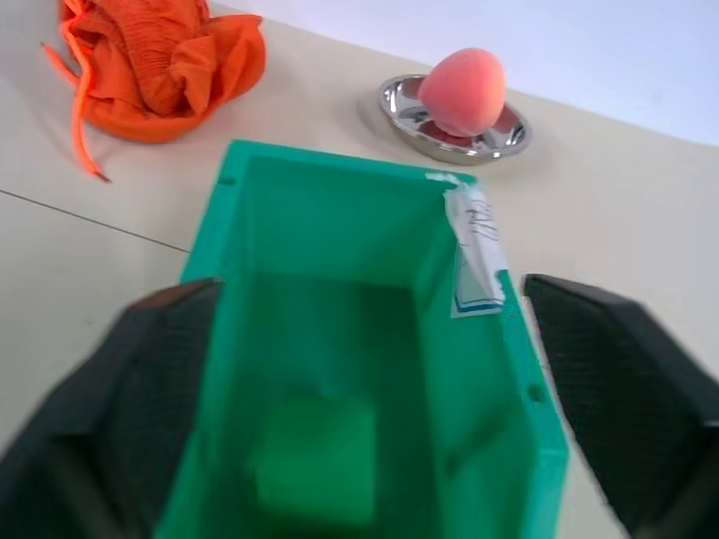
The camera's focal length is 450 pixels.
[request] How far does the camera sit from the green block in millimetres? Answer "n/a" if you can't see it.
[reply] 172 mm
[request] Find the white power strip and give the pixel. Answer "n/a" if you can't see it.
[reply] n/a
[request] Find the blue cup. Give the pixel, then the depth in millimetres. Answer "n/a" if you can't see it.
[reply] n/a
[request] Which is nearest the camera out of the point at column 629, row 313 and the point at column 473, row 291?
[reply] the point at column 629, row 313
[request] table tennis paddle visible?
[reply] nope
